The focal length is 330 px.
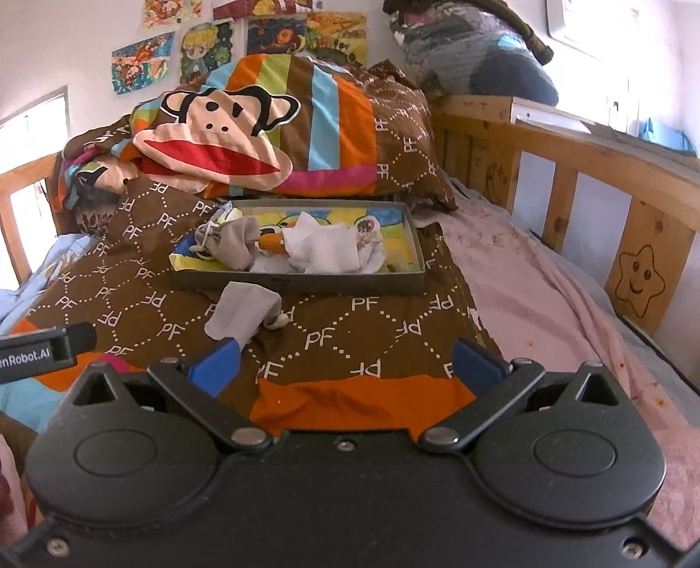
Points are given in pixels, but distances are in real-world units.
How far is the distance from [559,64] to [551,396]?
2.040m

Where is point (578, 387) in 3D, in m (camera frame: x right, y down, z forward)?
(0.058, 0.032, 0.063)

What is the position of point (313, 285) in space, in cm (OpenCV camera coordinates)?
(-5.7, 3.2, 46.4)

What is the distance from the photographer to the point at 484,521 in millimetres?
33

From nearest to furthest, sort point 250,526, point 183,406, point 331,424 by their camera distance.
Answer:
point 250,526 → point 183,406 → point 331,424

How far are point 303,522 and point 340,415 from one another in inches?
11.22

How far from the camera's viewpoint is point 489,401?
6.5 centimetres

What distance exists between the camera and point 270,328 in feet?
1.324

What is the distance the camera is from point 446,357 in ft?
1.214

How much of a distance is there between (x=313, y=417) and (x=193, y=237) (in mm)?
443

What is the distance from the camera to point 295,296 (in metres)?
0.466

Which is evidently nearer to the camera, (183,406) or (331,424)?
(183,406)

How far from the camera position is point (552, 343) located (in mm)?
372

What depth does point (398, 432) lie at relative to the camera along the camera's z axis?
0.057 metres

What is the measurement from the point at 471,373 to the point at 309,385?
0.824 ft

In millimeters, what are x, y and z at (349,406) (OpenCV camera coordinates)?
(-3, 145, 305)

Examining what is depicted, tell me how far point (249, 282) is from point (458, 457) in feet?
1.472

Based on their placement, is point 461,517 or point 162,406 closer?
point 461,517

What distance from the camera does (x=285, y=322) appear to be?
1.357ft

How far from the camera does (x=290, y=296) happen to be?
0.466 meters

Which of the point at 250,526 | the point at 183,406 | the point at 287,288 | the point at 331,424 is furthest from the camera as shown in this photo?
the point at 287,288

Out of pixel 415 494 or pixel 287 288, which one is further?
pixel 287 288
